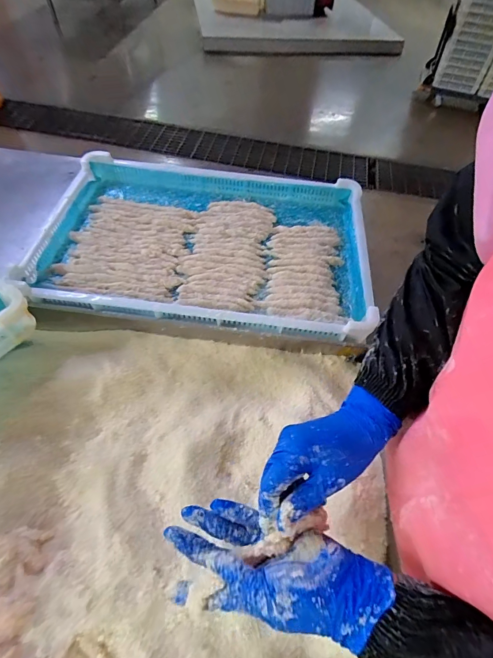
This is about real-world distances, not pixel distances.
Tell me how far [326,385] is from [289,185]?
0.45 meters

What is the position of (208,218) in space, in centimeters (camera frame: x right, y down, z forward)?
(-7.7, -22.7, 70.5)

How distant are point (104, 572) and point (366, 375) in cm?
36.5

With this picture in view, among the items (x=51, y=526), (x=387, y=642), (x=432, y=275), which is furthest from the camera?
(x=51, y=526)

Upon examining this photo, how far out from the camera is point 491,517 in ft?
0.68

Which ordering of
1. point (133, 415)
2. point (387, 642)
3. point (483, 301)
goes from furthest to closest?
point (133, 415) → point (387, 642) → point (483, 301)

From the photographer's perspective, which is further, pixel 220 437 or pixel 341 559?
pixel 220 437

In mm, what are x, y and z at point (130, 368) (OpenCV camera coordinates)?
(-184, 62, 550)

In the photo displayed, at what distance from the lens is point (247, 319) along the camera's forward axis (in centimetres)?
53.1

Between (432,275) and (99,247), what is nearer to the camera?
(432,275)

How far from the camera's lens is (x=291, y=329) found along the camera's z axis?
0.54 metres

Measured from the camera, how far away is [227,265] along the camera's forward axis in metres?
0.62

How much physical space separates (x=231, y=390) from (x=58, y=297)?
0.31 m

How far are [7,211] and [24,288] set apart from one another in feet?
1.47

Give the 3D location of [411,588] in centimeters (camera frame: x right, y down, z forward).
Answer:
(13.2, 20.6, 27.6)

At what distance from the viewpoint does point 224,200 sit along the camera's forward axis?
2.465ft

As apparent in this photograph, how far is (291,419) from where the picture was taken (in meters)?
0.50

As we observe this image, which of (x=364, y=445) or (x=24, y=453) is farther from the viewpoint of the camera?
(x=24, y=453)

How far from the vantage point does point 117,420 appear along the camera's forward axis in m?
0.53

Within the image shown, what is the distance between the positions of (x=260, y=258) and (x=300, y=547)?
0.47 metres

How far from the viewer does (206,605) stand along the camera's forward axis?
1.053ft

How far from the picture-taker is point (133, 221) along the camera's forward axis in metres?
0.69

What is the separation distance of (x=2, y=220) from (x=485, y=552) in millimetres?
1006
